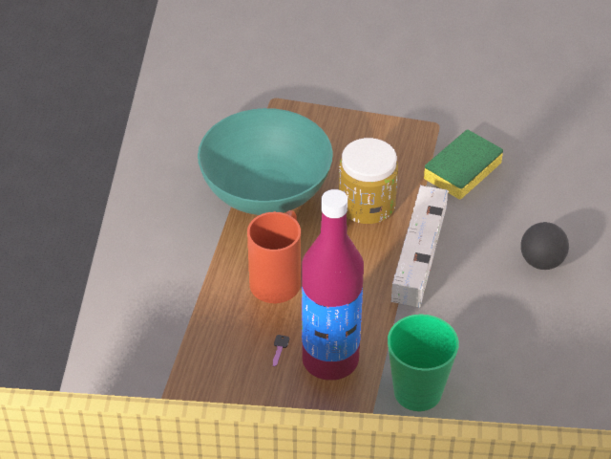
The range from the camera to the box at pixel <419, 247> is 6.3 feet.
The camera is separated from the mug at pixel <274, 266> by 6.0 feet.
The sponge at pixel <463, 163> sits 6.7 feet from the camera.
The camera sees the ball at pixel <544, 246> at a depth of 6.2 feet.
